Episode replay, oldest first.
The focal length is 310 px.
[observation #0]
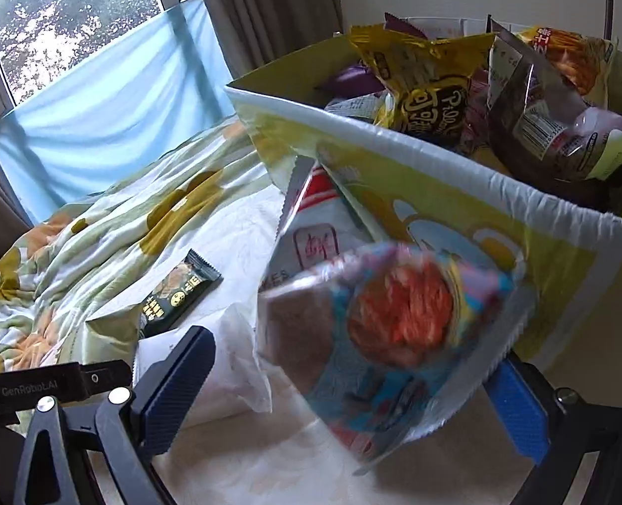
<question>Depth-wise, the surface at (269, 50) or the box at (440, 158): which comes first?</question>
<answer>The box at (440, 158)</answer>
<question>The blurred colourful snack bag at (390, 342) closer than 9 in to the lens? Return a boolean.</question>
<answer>True</answer>
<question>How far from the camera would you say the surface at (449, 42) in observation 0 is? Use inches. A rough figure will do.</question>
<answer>5 in</answer>
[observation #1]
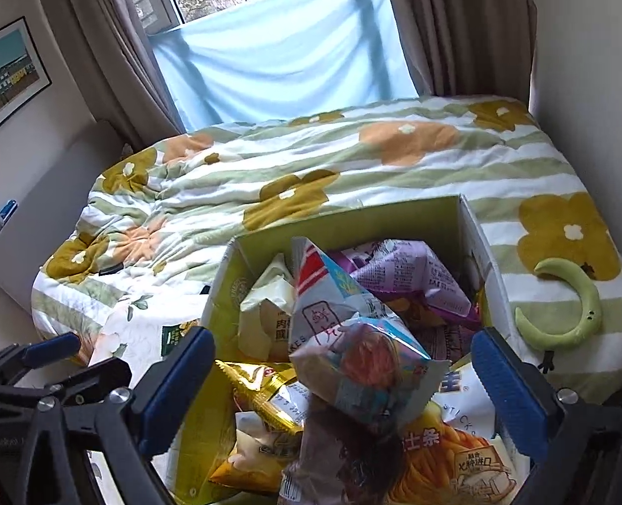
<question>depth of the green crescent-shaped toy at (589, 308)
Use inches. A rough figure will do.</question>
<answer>14 in</answer>
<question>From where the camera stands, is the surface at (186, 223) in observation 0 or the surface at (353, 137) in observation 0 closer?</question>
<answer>The surface at (353, 137) in observation 0</answer>
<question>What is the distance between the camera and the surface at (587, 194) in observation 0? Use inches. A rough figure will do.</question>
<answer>4 in</answer>
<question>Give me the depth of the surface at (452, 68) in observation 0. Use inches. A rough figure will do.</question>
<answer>5 in</answer>
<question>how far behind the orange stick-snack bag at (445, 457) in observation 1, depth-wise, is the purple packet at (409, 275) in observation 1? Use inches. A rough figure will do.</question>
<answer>4 in</answer>
